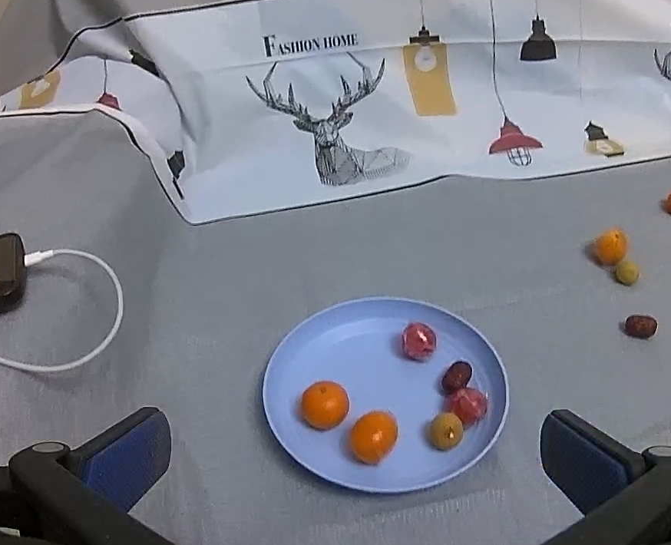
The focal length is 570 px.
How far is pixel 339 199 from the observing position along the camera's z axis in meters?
0.683

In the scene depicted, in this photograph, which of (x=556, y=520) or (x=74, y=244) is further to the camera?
(x=74, y=244)

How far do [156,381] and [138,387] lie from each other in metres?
0.024

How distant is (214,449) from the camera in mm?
425

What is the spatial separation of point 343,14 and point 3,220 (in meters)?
0.507

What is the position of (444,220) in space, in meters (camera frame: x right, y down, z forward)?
(0.123, -0.059, 0.640)

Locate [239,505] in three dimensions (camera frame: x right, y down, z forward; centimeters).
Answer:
(-7.1, 17.0, 38.9)

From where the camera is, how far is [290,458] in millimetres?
421

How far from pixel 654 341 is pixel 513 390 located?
6.25 inches

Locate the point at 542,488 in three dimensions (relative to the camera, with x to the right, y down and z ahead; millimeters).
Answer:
(154, 163, 387)

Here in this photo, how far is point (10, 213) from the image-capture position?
40.8 centimetres

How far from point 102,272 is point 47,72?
1.544 ft

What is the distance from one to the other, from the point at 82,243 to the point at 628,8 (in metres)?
0.775

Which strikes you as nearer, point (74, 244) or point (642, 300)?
point (74, 244)

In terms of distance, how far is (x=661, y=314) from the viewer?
506mm

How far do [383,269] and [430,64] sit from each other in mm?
330

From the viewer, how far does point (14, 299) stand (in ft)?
1.111

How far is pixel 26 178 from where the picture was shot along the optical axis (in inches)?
17.55

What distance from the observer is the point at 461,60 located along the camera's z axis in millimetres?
735

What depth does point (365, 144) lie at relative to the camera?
0.732 m

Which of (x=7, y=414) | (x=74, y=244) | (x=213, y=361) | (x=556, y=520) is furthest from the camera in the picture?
(x=213, y=361)

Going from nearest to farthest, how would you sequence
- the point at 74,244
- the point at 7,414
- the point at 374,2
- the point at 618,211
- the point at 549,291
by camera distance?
the point at 7,414 → the point at 74,244 → the point at 549,291 → the point at 618,211 → the point at 374,2

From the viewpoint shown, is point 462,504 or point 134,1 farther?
point 134,1
